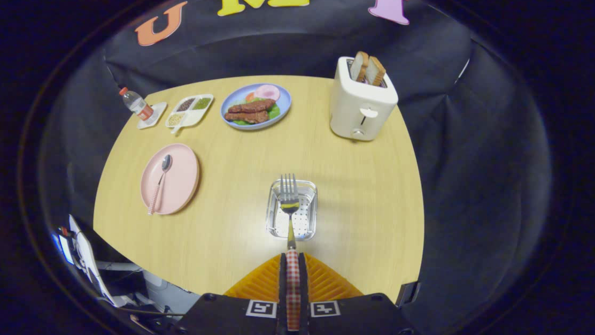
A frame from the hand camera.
Seen from the camera, of the spoon at x=160, y=181 and the white toaster at x=360, y=99 the further one is the spoon.
The scene depth at the point at x=239, y=149 is 41.4 cm.
The straight-line distance between the point at x=190, y=282 and the point at x=353, y=245 is 38.4 cm.
Out of the point at x=214, y=228 and the pink plate at x=184, y=177, the one further from the camera is the pink plate at x=184, y=177.
The distance separating the point at x=290, y=161 and the pink plate at x=184, y=177 is roughly 27.5 cm.
The point at x=190, y=282 and the small divided tray at x=190, y=111 differ in depth, and the closer of them is the point at x=190, y=282.
